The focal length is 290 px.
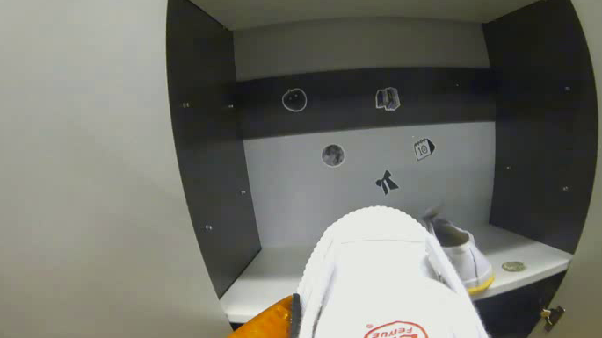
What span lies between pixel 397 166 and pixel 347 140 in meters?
0.11

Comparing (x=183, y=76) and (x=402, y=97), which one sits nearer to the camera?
(x=183, y=76)

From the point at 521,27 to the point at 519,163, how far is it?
0.928ft

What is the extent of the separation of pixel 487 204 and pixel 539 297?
0.921 ft

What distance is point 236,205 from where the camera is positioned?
448mm

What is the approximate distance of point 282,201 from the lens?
0.53 meters

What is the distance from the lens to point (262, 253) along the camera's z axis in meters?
0.53

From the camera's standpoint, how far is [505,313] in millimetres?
344

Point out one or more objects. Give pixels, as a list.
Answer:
- shoe (387, 312)

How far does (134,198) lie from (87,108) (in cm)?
8.0

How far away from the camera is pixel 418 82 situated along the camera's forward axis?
1.532 ft

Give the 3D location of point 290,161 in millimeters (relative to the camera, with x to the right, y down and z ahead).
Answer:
(-19, -15, 514)

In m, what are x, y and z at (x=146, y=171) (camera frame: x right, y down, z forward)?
(-0.120, 0.002, 0.194)

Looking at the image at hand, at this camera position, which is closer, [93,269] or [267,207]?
[93,269]

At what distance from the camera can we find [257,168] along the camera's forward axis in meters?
0.52

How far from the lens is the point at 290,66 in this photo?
47.2 centimetres

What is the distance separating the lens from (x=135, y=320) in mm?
144

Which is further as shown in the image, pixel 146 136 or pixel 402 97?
pixel 402 97
